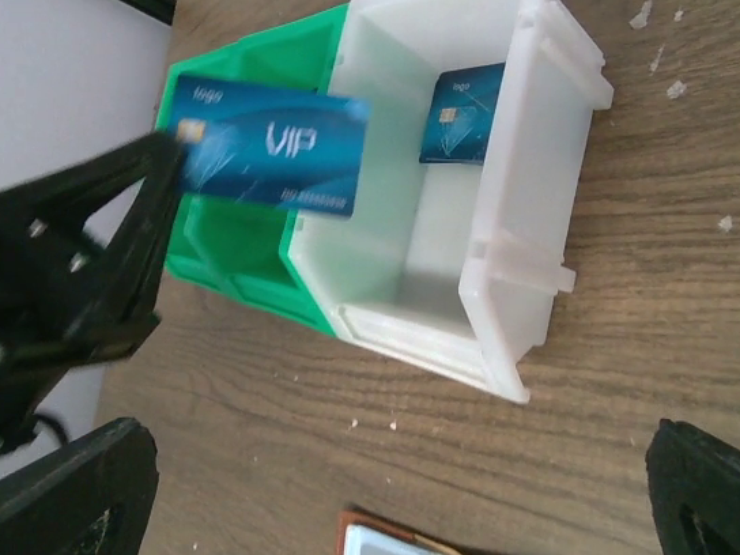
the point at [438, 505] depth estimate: 281 millimetres
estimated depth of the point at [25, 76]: 653 millimetres
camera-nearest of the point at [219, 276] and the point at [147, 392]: the point at [219, 276]
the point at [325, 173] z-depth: 229 millimetres
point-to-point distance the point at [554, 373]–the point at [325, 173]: 140 millimetres
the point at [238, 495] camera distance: 411 millimetres
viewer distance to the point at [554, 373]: 246 millimetres
